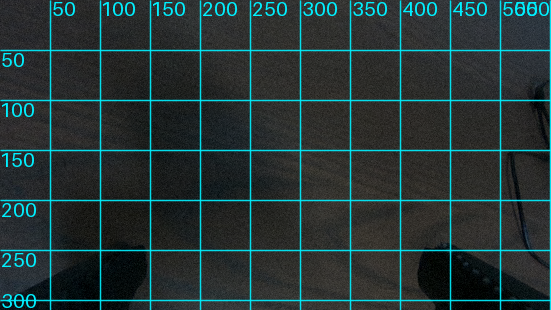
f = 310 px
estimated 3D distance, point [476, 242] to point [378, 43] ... 22 centimeters
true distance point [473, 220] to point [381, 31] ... 22 centimeters
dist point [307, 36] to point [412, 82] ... 13 centimeters
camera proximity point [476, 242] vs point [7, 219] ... point [7, 219]
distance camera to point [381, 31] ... 32 centimeters
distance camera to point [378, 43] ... 31 centimeters
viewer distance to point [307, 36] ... 27 centimeters
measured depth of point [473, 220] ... 30 centimeters
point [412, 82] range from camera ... 32 centimeters
